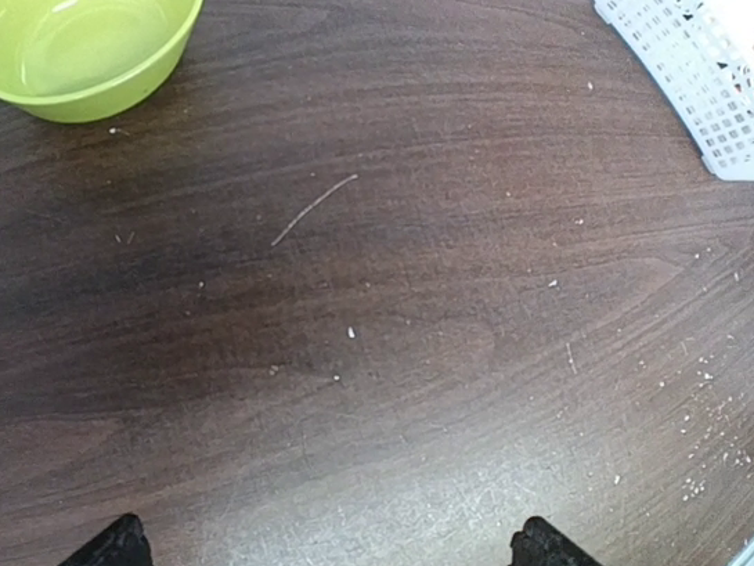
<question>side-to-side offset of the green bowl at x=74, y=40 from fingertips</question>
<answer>left 13.5 centimetres</answer>
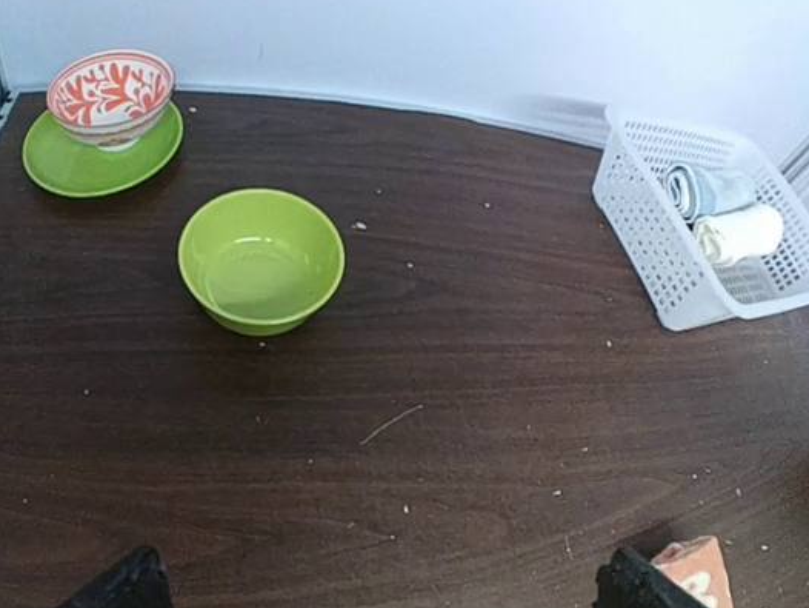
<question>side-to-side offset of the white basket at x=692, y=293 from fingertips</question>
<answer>right 28.6 centimetres</answer>
